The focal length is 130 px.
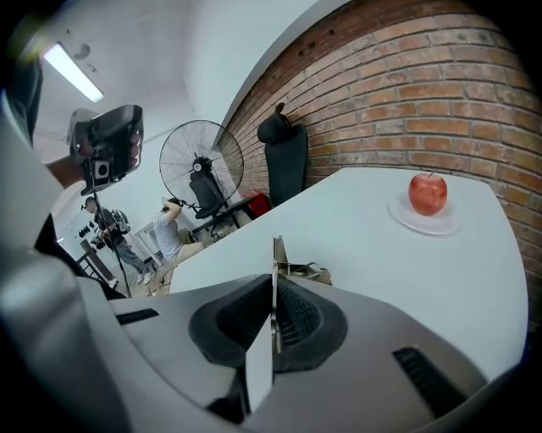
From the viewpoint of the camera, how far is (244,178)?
201.4 cm

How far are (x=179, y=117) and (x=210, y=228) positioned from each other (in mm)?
2589

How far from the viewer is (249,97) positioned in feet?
2.818

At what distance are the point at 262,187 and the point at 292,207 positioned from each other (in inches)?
48.57

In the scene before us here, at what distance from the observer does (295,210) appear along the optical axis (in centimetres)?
37.7

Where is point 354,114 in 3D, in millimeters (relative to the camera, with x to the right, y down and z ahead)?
(358, -430, 406)

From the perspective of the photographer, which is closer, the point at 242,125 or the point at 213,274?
the point at 213,274

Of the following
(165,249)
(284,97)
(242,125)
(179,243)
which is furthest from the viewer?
(179,243)

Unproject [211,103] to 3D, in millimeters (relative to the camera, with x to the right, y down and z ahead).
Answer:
(-732, -1379, 1203)

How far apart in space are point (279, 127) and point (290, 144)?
109 mm

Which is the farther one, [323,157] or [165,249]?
[165,249]

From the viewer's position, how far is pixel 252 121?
1022mm

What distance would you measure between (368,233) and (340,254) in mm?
70

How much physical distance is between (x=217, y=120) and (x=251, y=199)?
1.192m

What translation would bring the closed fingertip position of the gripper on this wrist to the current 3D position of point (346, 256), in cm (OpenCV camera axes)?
(12.8, 1.3, 7.4)

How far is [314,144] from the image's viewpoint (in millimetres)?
670

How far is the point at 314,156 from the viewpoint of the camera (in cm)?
71.9

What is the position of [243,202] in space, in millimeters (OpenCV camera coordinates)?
(-226, -103, 1051)

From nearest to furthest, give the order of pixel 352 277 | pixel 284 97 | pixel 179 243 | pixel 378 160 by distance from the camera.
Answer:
1. pixel 352 277
2. pixel 378 160
3. pixel 284 97
4. pixel 179 243

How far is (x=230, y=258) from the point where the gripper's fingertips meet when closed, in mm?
201

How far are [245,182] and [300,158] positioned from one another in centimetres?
159.2

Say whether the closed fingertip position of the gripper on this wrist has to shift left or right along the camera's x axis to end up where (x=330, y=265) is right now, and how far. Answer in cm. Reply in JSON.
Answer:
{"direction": "right", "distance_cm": 10.0}

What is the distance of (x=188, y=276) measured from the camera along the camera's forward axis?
0.872 ft

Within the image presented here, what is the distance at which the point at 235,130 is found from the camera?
4.609 feet

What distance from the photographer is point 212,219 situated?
291.7 cm

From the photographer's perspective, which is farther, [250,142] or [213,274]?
[250,142]

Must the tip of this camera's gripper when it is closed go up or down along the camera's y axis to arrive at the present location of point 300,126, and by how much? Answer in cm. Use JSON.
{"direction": "up", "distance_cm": 47.5}
